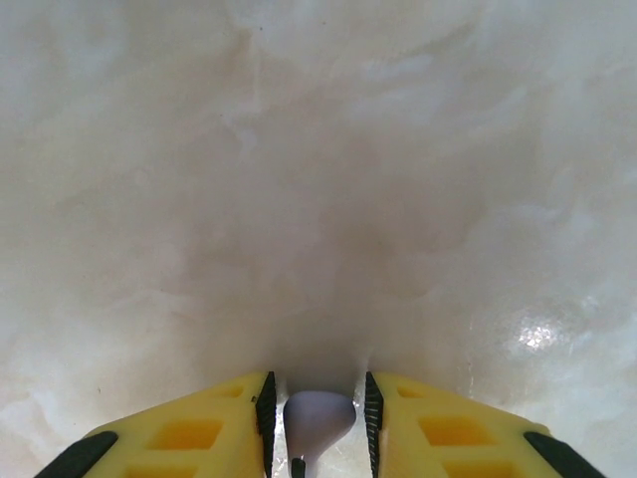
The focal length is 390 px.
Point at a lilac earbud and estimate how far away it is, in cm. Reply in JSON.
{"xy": [317, 417], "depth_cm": 8.9}
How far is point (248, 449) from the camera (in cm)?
6.6
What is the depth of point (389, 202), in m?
0.083
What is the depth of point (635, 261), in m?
0.083
